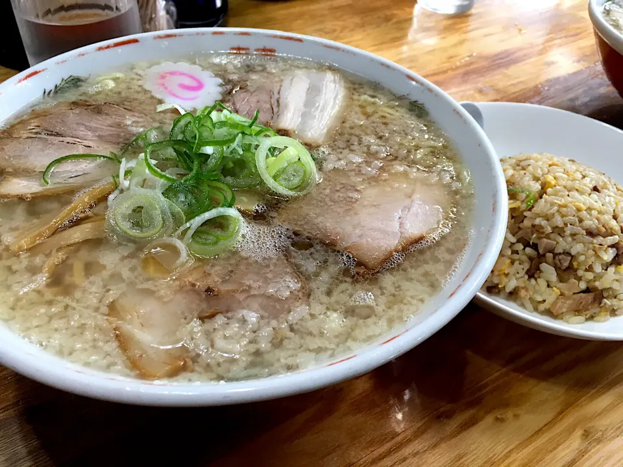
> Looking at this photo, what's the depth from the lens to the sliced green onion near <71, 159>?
Approximately 11.7 inches
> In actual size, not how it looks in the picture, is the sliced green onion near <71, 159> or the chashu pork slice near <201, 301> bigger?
The chashu pork slice
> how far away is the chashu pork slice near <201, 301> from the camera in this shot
Approximately 10.1 inches
